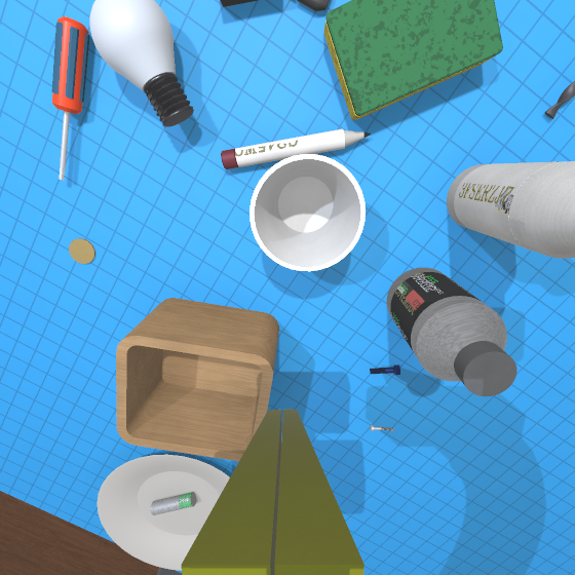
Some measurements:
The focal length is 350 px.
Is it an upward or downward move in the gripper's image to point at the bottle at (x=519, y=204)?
up
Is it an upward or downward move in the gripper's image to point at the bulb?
up
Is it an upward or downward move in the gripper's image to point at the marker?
up
